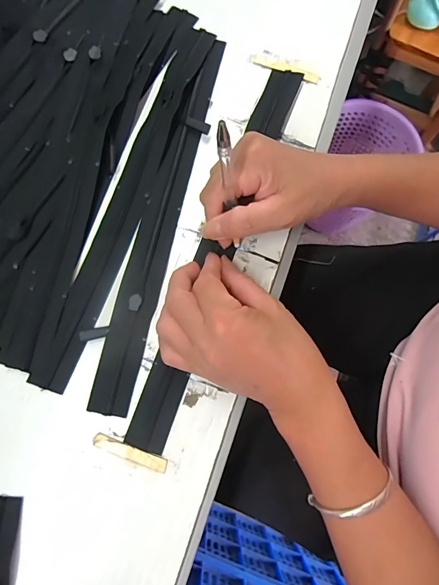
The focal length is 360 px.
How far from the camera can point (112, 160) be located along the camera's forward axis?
1.039 feet

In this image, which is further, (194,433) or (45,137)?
(45,137)

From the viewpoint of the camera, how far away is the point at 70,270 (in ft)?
0.994

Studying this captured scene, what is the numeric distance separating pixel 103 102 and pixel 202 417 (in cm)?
28.5

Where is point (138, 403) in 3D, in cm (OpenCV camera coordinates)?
(-6.4, 8.8, 28.7)

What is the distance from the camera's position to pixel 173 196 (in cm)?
31.8

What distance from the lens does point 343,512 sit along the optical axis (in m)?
0.252

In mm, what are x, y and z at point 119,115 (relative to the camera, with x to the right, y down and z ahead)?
(-89, -156, 321)

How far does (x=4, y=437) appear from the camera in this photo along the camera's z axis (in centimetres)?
27.9

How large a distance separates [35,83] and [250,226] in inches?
9.59

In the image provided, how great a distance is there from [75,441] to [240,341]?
157 millimetres

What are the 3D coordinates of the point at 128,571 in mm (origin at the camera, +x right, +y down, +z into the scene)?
(-66, 202, 264)

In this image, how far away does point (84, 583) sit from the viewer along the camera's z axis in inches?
10.27

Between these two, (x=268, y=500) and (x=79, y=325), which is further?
(x=268, y=500)

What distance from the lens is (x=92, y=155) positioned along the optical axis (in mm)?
311

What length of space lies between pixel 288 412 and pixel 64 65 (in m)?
0.353

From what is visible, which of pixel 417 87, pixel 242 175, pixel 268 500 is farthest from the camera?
pixel 417 87

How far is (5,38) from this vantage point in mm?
312

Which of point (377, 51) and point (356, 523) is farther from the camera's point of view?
point (377, 51)

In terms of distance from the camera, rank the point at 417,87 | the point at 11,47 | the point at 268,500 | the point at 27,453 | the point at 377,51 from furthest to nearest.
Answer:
the point at 417,87
the point at 377,51
the point at 268,500
the point at 11,47
the point at 27,453

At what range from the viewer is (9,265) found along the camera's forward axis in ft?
0.974

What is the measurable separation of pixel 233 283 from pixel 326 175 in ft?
0.343

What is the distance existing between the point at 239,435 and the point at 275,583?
0.413 m
